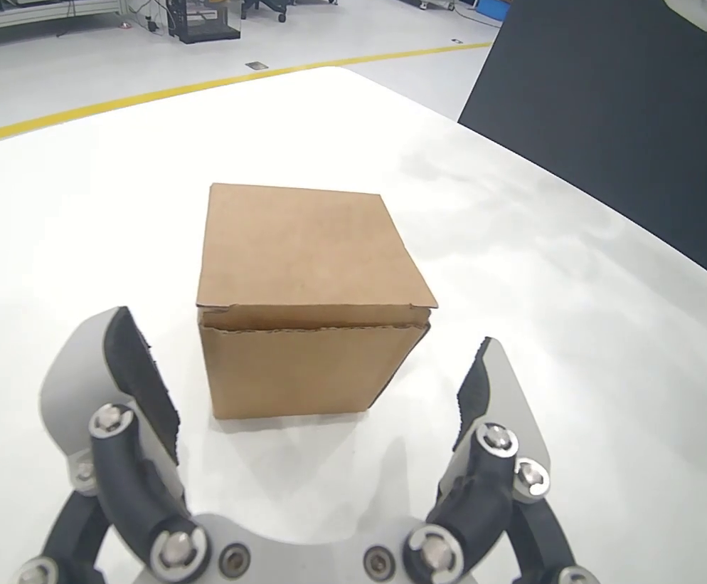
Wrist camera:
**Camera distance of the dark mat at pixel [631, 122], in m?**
0.798 m.

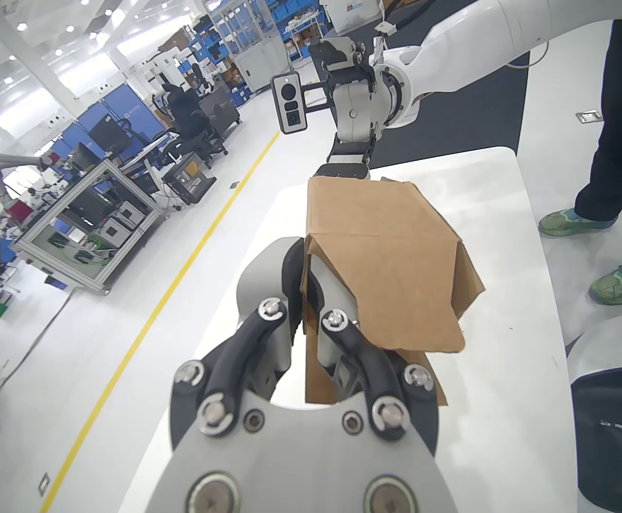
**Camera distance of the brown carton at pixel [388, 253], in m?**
0.104 m.

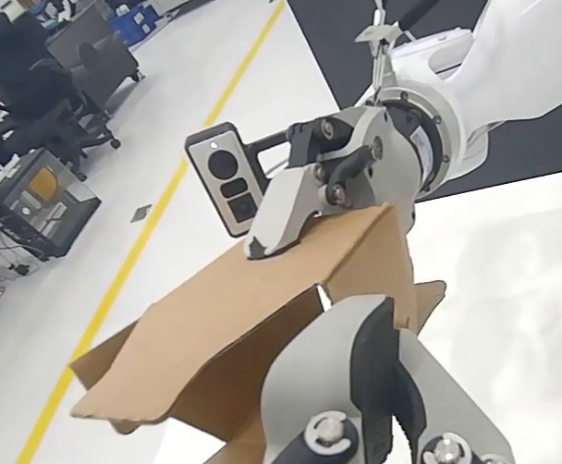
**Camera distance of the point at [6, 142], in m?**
3.702 m.

